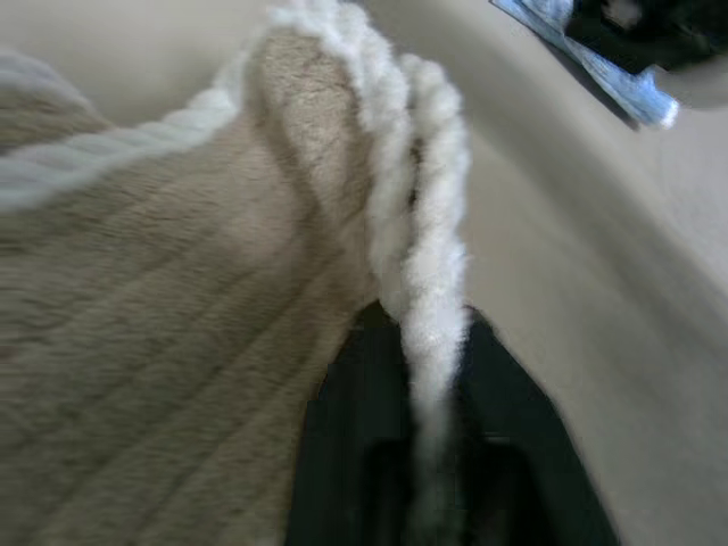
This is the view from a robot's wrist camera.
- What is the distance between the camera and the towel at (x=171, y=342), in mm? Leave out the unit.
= 74
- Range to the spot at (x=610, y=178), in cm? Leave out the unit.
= 26.3
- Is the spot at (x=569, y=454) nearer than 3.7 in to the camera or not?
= Yep
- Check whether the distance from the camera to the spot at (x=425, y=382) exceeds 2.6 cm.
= Yep
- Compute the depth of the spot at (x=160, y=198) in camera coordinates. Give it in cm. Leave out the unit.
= 8.5
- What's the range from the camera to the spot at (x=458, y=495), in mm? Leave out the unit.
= 62
